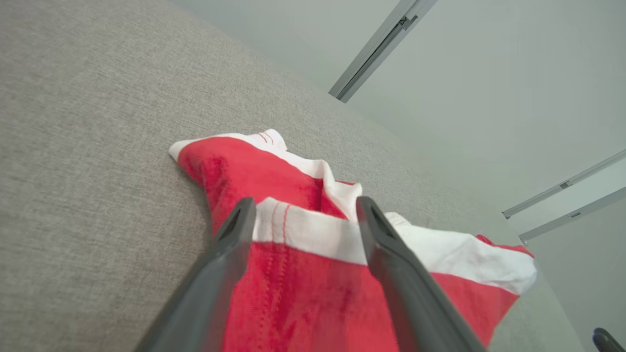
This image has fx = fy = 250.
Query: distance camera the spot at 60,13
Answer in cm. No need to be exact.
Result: 16 cm.
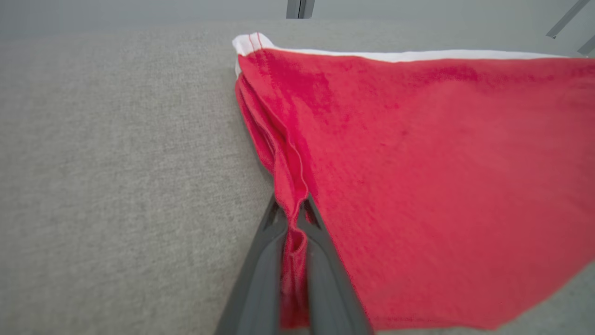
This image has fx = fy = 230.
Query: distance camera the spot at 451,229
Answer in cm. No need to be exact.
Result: 11 cm.
